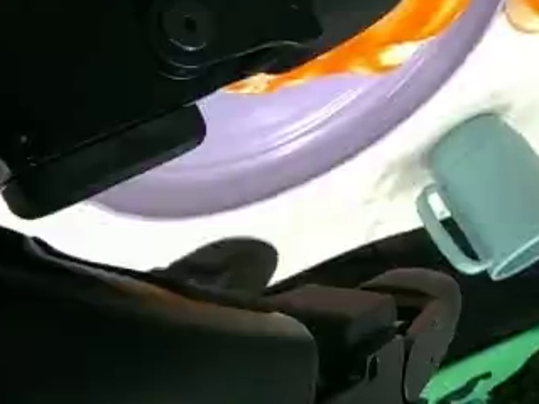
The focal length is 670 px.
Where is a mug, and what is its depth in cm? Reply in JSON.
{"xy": [497, 190], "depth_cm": 44.4}
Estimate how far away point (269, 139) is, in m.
0.326
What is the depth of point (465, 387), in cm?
113.7
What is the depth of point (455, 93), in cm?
41.9
